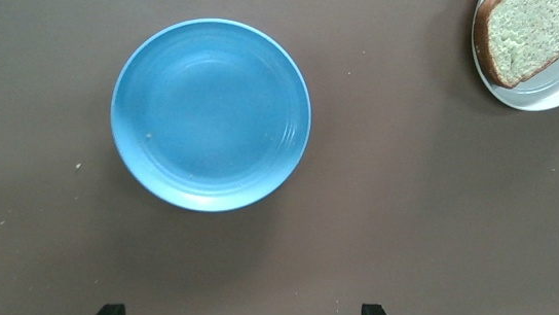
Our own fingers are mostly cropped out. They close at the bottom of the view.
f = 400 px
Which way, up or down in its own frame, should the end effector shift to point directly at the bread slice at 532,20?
up
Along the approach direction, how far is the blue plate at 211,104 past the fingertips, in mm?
258
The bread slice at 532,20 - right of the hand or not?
yes
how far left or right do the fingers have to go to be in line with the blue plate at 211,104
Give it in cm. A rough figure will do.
5 to the left
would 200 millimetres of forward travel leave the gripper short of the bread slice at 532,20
yes
